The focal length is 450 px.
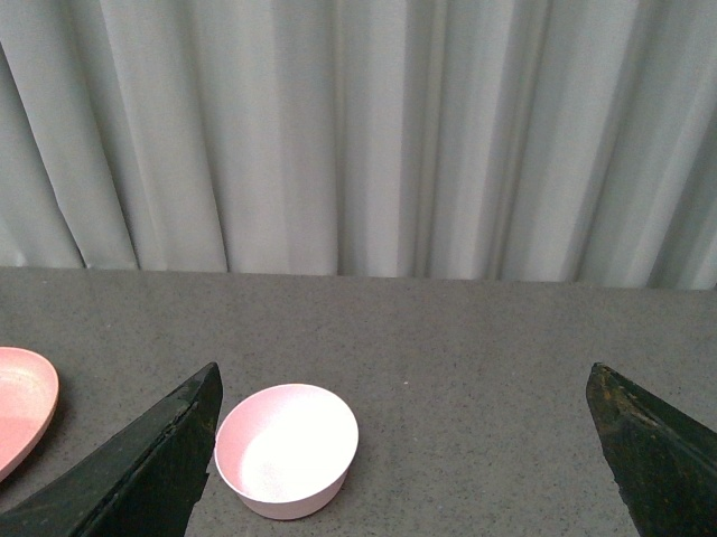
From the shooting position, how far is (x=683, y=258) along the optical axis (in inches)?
27.17

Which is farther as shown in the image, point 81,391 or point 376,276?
point 376,276

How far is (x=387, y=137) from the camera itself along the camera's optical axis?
0.60 m

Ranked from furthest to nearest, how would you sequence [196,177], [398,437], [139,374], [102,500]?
[196,177] > [139,374] > [398,437] > [102,500]

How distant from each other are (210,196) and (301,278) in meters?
0.18

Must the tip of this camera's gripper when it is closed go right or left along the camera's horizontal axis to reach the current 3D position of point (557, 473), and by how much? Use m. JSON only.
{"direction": "right", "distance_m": 0.174}

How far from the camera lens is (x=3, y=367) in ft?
1.63

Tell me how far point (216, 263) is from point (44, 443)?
0.35 metres

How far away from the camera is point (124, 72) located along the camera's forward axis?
538 mm

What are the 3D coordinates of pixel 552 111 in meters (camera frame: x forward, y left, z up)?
(0.606, -0.265, 0.223)

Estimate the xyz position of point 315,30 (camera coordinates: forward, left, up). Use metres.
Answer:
(0.531, 0.053, 0.292)

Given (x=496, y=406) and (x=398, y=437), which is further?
(x=496, y=406)

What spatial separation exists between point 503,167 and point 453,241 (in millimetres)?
135

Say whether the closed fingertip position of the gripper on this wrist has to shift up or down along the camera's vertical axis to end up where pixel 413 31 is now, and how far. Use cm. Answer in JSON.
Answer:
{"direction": "up", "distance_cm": 31.3}

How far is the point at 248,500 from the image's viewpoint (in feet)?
1.16

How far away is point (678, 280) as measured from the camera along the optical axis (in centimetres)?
70.7

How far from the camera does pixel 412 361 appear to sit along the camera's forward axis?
0.54 metres

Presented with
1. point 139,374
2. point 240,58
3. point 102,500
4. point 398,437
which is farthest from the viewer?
point 240,58

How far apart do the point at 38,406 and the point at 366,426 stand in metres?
0.34

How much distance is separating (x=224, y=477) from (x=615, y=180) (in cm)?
65.4

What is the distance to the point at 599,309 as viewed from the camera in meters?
0.64

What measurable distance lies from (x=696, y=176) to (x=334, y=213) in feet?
1.71

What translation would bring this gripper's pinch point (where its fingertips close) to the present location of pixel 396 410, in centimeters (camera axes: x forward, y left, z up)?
(37.2, -3.1, -12.2)

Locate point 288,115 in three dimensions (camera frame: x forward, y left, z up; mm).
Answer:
(572, 91, 204)

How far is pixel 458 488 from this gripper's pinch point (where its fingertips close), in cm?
34.7

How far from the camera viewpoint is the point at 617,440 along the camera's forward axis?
0.09 meters

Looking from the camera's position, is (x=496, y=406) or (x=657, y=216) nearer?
(x=496, y=406)
